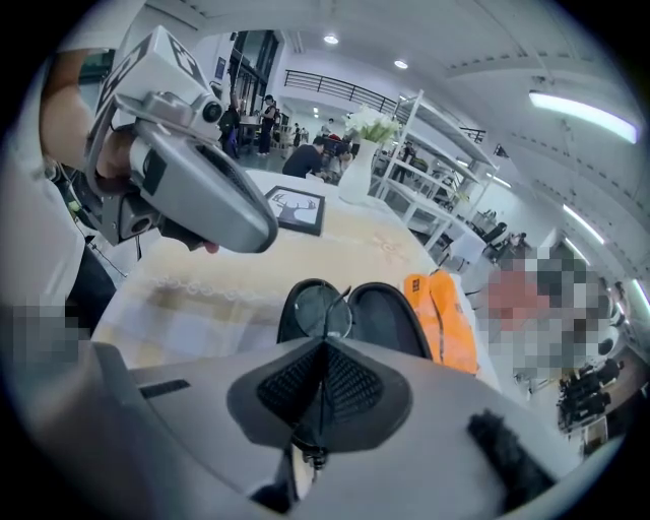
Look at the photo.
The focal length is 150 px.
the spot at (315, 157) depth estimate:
1.762 metres.
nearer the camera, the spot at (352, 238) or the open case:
The open case.
